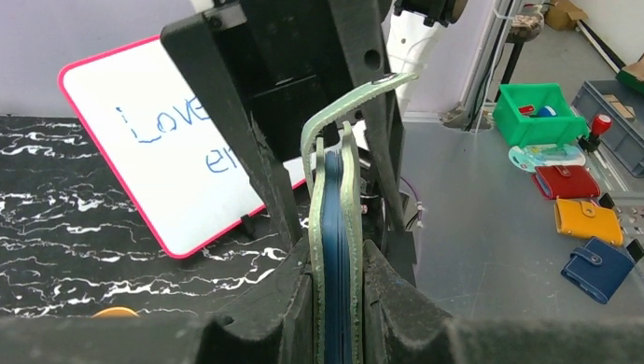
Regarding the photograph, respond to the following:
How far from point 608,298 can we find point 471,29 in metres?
0.528

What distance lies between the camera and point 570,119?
31.03 inches

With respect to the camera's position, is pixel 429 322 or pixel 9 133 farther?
pixel 9 133

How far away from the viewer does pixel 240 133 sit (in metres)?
0.193

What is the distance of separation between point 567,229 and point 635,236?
0.424 ft

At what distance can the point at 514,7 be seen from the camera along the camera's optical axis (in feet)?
2.317

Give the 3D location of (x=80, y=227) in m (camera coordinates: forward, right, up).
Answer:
(0.666, -0.388, -0.074)

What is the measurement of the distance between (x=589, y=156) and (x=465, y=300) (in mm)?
485

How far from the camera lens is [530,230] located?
689 millimetres

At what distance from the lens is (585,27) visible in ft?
9.572

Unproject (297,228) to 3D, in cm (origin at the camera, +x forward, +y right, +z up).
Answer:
(19.7, -1.2, -2.3)

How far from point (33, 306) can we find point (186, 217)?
0.770 ft

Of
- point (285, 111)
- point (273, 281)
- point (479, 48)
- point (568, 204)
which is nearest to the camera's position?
point (273, 281)

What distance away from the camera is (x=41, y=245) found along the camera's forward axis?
0.641 m

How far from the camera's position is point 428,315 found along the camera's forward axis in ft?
0.247

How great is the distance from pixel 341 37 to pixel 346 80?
0.024m

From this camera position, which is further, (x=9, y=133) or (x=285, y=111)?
(x=9, y=133)

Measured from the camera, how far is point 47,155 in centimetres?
78.0

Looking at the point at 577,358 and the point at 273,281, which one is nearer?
the point at 577,358

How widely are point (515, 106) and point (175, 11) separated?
26.56 inches

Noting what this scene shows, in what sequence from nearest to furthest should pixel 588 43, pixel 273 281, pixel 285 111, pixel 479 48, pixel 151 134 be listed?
1. pixel 273 281
2. pixel 285 111
3. pixel 151 134
4. pixel 479 48
5. pixel 588 43

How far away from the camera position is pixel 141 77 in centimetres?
58.2

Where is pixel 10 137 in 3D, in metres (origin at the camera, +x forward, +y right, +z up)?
(0.814, -0.604, 0.085)
